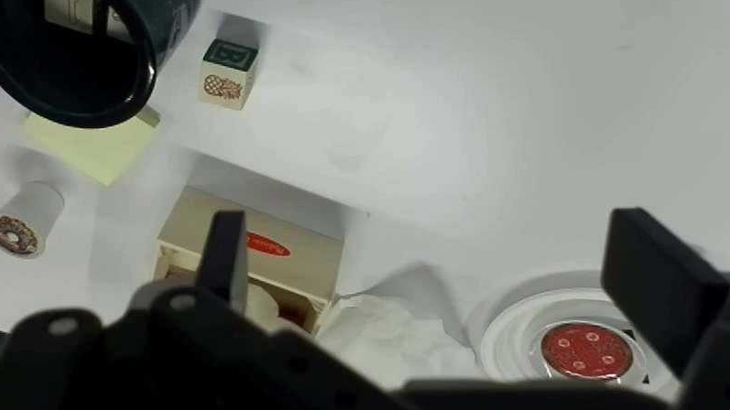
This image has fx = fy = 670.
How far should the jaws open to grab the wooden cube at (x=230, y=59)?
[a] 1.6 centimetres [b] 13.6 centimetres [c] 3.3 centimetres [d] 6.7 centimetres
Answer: c
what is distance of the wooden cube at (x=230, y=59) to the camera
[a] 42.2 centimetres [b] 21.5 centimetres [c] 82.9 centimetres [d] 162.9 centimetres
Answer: a
